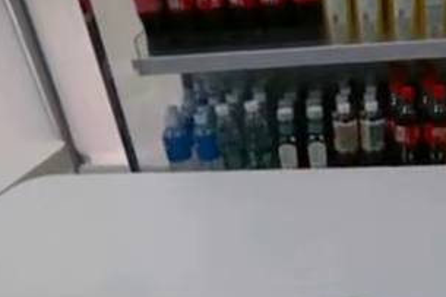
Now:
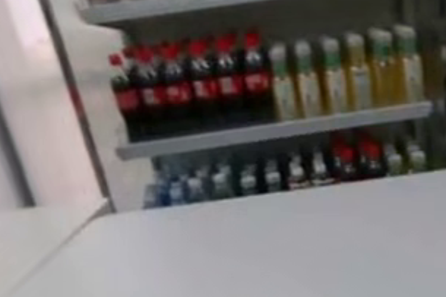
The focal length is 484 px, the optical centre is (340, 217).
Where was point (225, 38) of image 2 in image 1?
out of view
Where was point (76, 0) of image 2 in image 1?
out of view
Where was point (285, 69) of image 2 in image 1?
out of view
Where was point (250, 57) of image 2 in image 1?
out of view
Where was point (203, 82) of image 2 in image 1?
out of view
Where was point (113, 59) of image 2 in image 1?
out of view
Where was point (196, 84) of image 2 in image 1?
out of view
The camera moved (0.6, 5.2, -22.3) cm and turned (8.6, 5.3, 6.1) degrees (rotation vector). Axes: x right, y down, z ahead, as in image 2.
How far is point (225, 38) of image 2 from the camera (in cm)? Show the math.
Same point in image 1: out of view, so can't triangulate
Depth by eye ≈ 132.7 cm
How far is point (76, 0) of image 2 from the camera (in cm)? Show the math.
Same point in image 1: out of view, so can't triangulate
Depth by eye ≈ 127.8 cm
